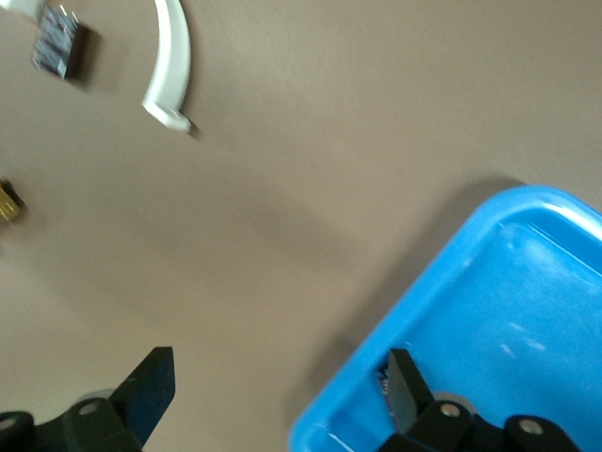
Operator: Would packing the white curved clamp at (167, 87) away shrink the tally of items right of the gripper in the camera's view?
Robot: No
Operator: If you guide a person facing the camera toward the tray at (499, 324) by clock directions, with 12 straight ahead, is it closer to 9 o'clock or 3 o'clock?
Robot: 9 o'clock
